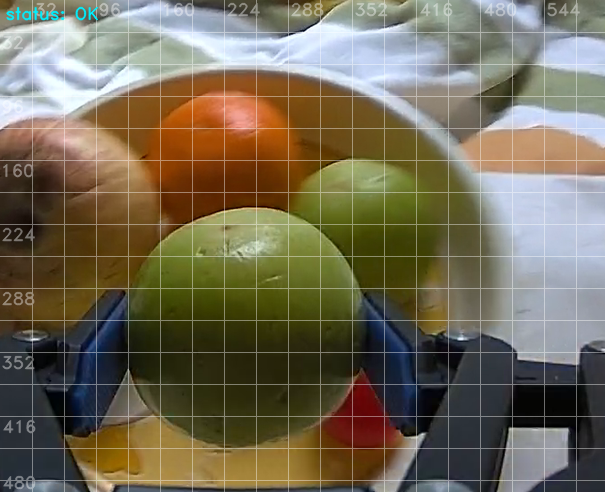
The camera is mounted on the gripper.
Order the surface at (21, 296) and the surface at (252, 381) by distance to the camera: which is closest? The surface at (252, 381).
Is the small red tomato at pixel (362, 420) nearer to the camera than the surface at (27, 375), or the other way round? The surface at (27, 375).
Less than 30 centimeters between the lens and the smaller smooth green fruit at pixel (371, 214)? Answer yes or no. Yes.
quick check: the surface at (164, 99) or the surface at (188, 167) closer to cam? The surface at (188, 167).
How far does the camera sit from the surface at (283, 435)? 12.7 centimeters.
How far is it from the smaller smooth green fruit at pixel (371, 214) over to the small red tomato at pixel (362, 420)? 6.5 centimeters.
